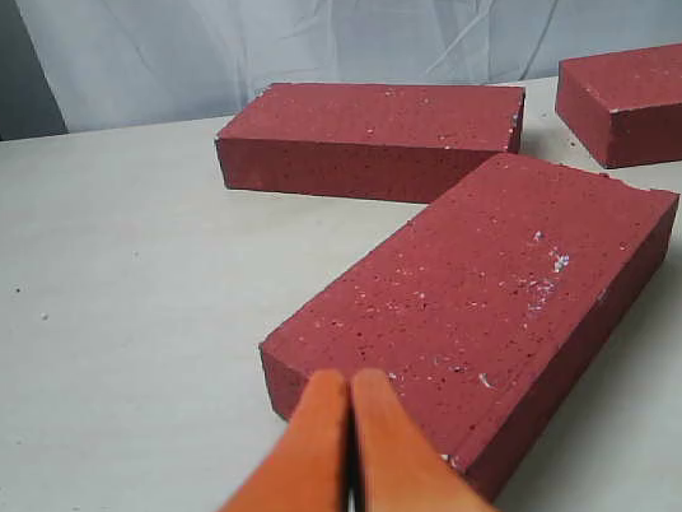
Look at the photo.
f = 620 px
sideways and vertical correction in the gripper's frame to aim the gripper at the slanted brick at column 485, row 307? Right 6.8 cm, then down 6.2 cm
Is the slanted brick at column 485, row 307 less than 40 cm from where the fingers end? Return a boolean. True
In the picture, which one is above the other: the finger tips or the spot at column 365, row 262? The spot at column 365, row 262
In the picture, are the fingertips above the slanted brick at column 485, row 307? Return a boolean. False
